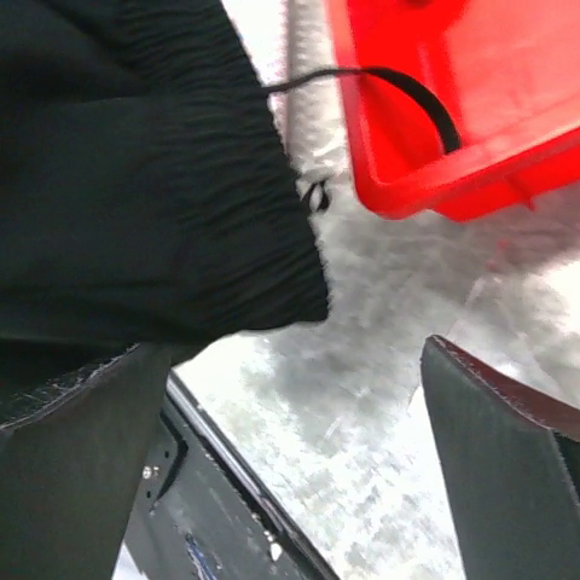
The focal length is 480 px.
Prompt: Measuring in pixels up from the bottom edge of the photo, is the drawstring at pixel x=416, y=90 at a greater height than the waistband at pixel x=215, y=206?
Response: yes

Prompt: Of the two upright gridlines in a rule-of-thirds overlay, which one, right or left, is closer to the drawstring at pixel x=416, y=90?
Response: right

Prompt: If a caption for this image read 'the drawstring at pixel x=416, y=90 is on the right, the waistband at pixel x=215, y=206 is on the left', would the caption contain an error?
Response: no

